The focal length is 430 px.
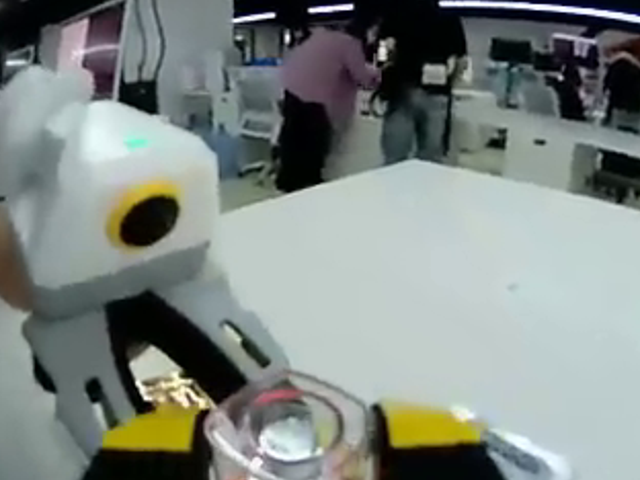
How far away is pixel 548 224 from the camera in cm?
71.7

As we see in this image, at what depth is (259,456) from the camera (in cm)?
9.8

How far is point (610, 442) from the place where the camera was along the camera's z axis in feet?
0.851

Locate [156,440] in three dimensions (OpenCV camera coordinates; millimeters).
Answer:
(-37, 47, 88)

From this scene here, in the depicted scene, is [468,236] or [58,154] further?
[468,236]

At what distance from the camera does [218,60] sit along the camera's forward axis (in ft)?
11.658

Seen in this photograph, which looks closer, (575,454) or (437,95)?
(575,454)

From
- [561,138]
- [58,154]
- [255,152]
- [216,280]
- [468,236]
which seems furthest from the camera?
[255,152]

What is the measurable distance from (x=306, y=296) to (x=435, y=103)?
208.5cm

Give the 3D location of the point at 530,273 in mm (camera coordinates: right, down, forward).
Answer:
(287, 49, 538)

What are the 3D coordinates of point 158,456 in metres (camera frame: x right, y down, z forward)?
(-0.034, 0.048, 0.081)

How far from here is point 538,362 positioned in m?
0.366

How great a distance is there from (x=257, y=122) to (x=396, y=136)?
145.3 centimetres

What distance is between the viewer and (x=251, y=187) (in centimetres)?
338.9

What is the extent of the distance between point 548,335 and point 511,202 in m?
0.490

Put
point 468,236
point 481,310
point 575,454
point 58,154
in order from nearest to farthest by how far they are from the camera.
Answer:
point 58,154, point 575,454, point 481,310, point 468,236

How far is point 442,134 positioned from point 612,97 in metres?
2.069

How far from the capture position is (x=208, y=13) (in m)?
4.140

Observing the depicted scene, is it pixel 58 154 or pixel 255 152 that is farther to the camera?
pixel 255 152

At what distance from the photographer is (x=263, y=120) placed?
132.96 inches

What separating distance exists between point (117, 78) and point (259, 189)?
9.095 feet

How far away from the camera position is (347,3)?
463.8 cm

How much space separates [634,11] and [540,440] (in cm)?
527.0
